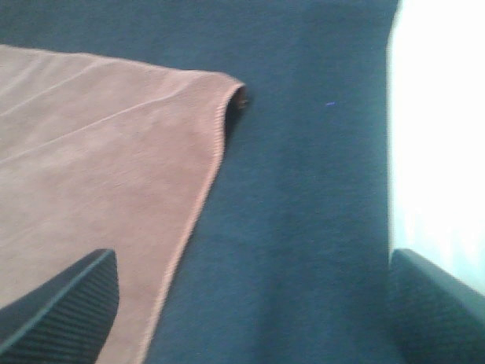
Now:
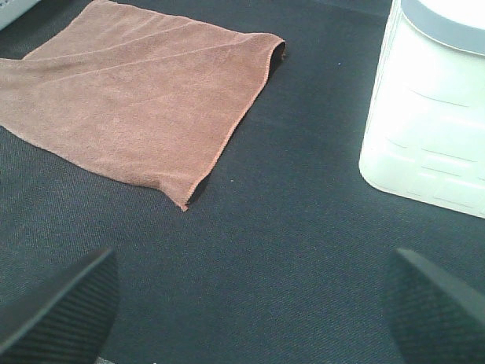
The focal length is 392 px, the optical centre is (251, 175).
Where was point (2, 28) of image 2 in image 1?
out of view
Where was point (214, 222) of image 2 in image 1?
out of view
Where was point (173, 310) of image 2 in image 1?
out of view
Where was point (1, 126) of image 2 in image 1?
out of view
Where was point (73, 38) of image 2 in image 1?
out of view
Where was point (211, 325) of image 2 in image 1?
out of view
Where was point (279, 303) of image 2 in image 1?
out of view
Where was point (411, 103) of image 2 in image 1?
out of view
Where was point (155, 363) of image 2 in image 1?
out of view
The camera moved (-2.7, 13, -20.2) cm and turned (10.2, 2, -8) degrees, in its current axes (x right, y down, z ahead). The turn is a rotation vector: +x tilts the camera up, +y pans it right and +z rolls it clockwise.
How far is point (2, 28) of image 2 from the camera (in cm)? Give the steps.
Match in image 1: out of view, so can't triangulate
Depth by eye ≈ 52.9 cm
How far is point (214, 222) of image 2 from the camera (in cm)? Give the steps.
Match in image 1: out of view, so can't triangulate
Depth by eye ≈ 38.3 cm
